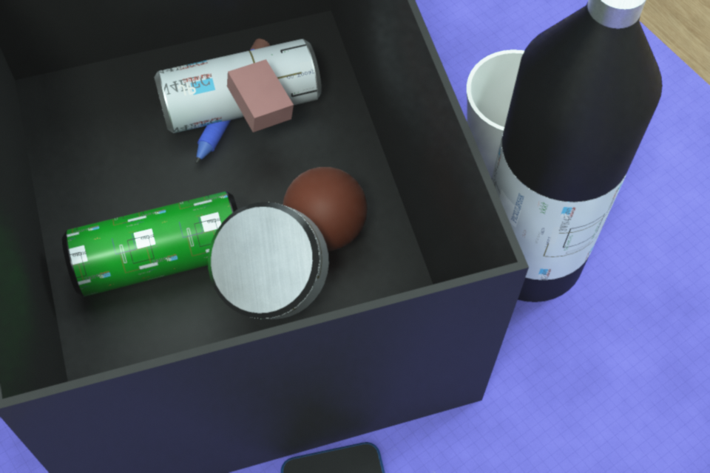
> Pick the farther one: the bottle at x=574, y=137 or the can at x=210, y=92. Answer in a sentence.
Out of the bottle at x=574, y=137 and the can at x=210, y=92, the one further from the camera is the can.
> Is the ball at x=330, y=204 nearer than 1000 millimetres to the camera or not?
Yes
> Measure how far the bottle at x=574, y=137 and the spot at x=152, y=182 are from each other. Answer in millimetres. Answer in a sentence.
Going straight from the bottle at x=574, y=137 to the spot at x=152, y=182 covers 387 millimetres.
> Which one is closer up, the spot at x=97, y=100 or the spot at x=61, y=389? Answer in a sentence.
Between the spot at x=97, y=100 and the spot at x=61, y=389, the one closer to the camera is the spot at x=61, y=389.
